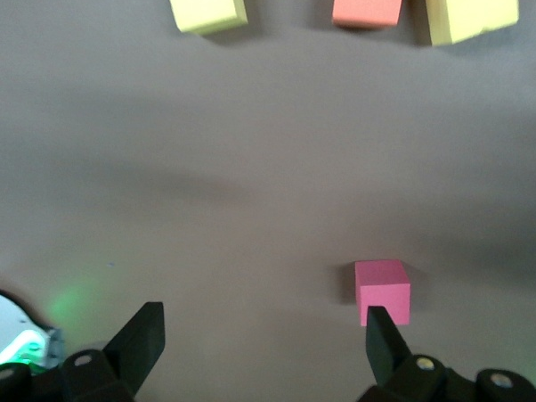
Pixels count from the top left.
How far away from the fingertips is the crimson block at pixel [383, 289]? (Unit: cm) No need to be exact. 28
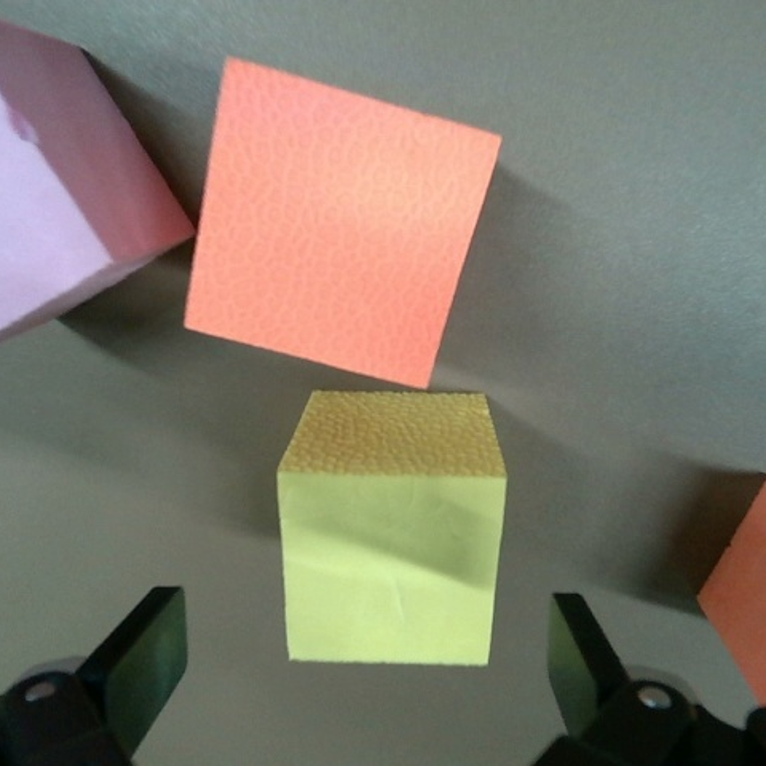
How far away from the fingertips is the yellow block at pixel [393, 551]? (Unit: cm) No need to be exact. 2
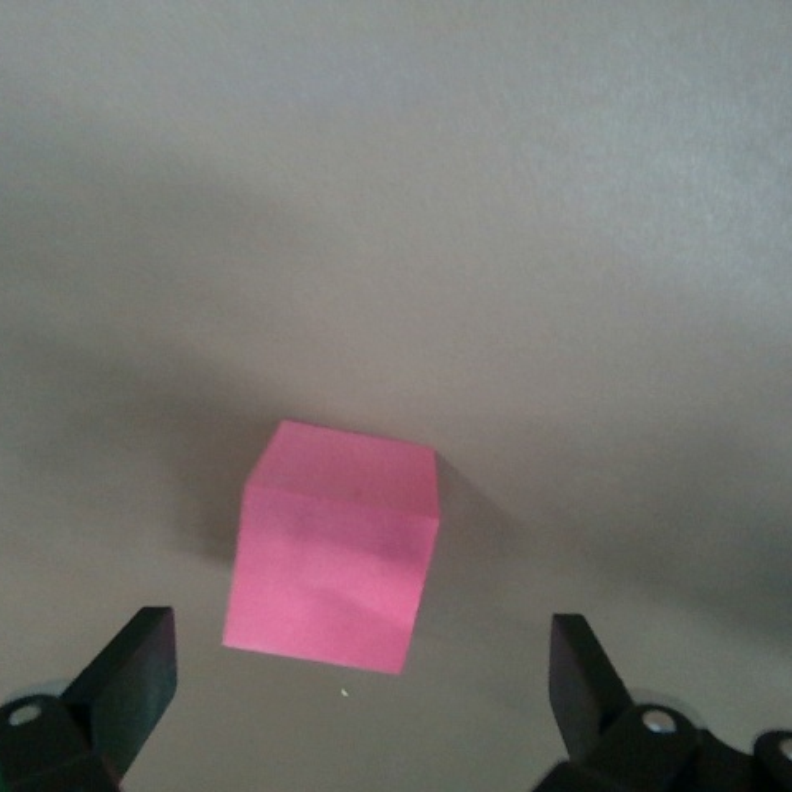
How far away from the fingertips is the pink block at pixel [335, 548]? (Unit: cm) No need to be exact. 3
